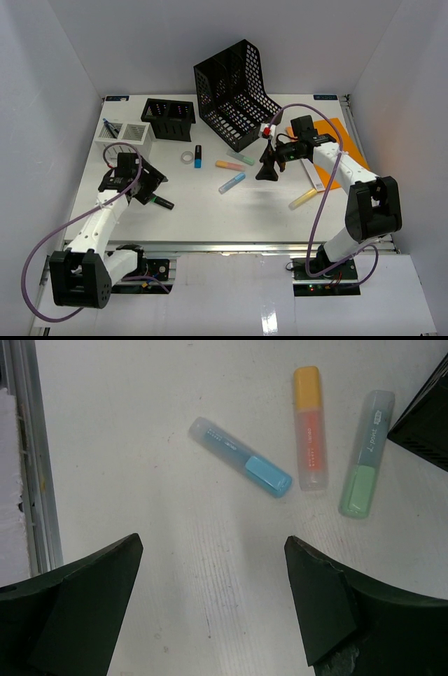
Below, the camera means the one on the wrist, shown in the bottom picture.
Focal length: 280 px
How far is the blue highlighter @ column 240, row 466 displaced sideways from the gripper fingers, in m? Right: 0.021 m.
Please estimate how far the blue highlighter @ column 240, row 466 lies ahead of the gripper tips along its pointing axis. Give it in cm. About 12.4 cm.
